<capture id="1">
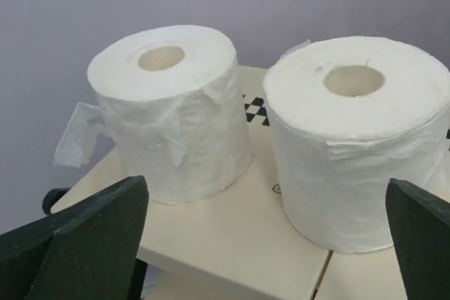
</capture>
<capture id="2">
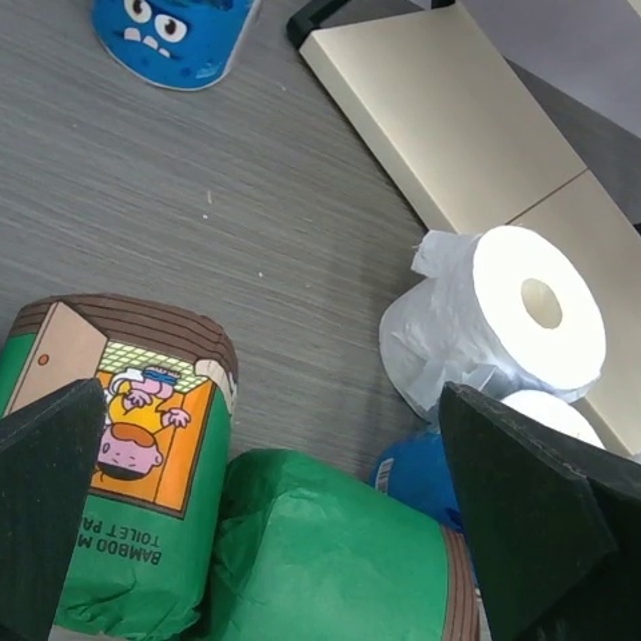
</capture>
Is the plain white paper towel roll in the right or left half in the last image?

Right.

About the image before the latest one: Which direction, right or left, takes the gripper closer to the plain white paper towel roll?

Right.

